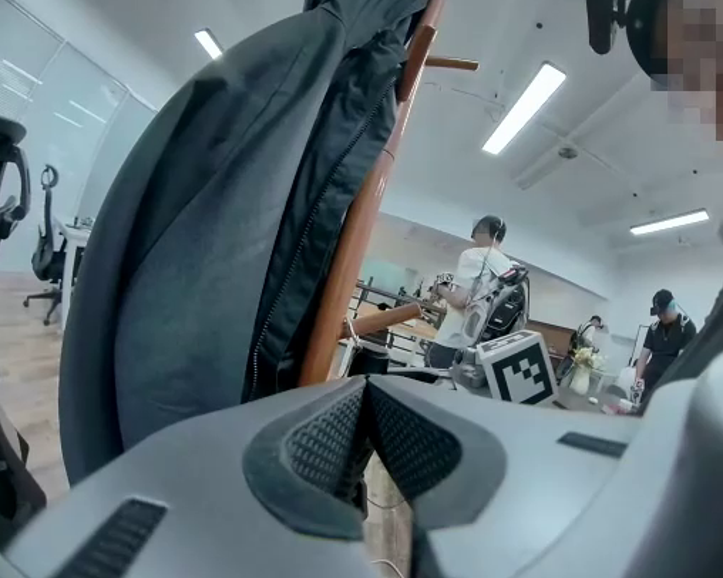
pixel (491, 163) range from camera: 2.874 meters
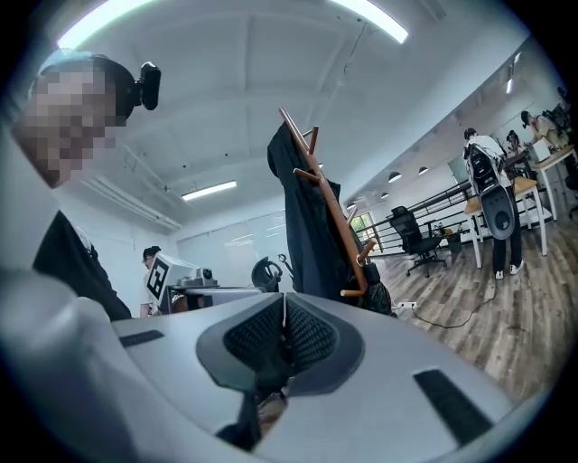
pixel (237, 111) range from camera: 2.070 meters
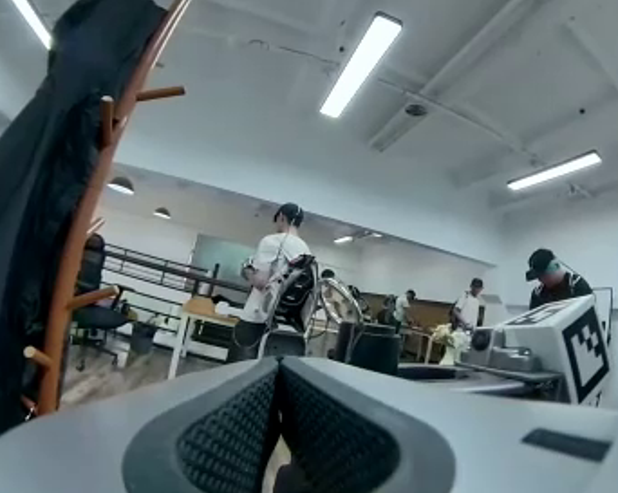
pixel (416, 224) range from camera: 4.089 meters
